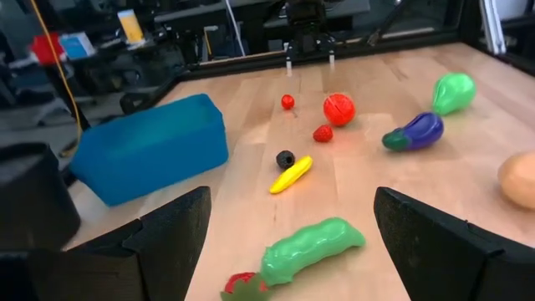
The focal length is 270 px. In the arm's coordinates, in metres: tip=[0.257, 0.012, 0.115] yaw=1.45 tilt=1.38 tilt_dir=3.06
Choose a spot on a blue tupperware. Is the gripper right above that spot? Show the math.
Blue tupperware: pixel (150, 155)
Going straight down, the gripper lands: below the image
Error right in the image ≈ -0.171 m
Error up in the image ≈ 0.194 m
Image right, in the arm's axes = (cos(yaw), sin(yaw)) = (cos(1.45), sin(1.45)) = (0.121, 0.993)
Image up, in the arm's axes = (-sin(yaw), cos(yaw)) = (-0.993, 0.121)
Move = error right · image right + error up · image up = -0.171 · (0.121, 0.993) + 0.194 · (-0.993, 0.121) = (-0.213, -0.146) m
Goal = tip + move = (0.257, 0.012) + (-0.213, -0.146) = (0.044, -0.134) m
Distance to move = √((-0.213)² + (-0.146)²) = 0.258 m
Lined up (within 0.02 m)? 0.258 ≥ 0.02, so no
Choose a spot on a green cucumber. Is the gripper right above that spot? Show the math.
Green cucumber: pixel (313, 249)
Going straight down, the gripper lands: below the image
Error right in the image ≈ 0.005 m
Error up in the image ≈ 0.057 m
Image right, in the arm's axes = (cos(yaw), sin(yaw)) = (cos(1.45), sin(1.45)) = (0.121, 0.993)
Image up, in the arm's axes = (-sin(yaw), cos(yaw)) = (-0.993, 0.121)
Move = error right · image right + error up · image up = 0.005 · (0.121, 0.993) + 0.057 · (-0.993, 0.121) = (-0.056, 0.012) m
Goal = tip + move = (0.257, 0.012) + (-0.056, 0.012) = (0.201, 0.024) m
Distance to move = √((-0.056)² + 0.012²) = 0.057 m
Lined up (within 0.02 m)? 0.057 ≥ 0.02, so no
